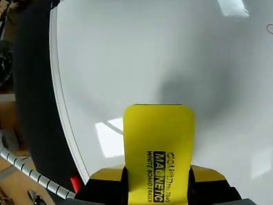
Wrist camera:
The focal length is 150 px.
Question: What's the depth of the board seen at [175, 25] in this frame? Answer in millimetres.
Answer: 173 millimetres, roughly.

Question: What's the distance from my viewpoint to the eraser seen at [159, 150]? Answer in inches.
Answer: 3.5 inches.

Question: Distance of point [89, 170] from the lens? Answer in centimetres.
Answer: 20.7 centimetres or so.

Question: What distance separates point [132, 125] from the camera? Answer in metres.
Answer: Somewhere near 0.093 metres.

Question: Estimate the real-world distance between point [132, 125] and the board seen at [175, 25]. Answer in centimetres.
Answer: roughly 15.4 centimetres

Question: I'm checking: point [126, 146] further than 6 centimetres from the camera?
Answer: yes

